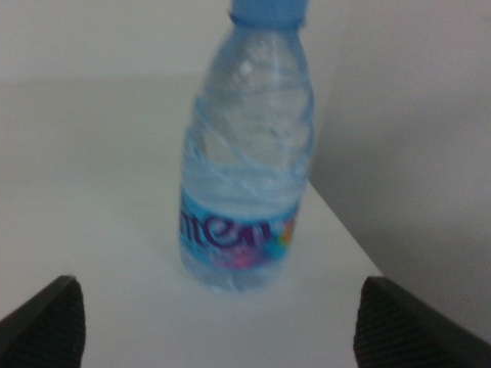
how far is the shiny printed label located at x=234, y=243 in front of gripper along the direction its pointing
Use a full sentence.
The forward distance from the fingertips along the gripper's axis to the shiny printed label located at x=234, y=243 is 115 millimetres.
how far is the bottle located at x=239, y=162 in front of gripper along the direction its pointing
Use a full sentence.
The forward distance from the fingertips along the gripper's axis to the bottle located at x=239, y=162 is 110 millimetres.
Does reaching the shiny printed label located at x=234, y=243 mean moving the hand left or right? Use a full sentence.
To line up with the shiny printed label located at x=234, y=243, the gripper must shift right.
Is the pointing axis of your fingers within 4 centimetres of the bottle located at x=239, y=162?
Yep.
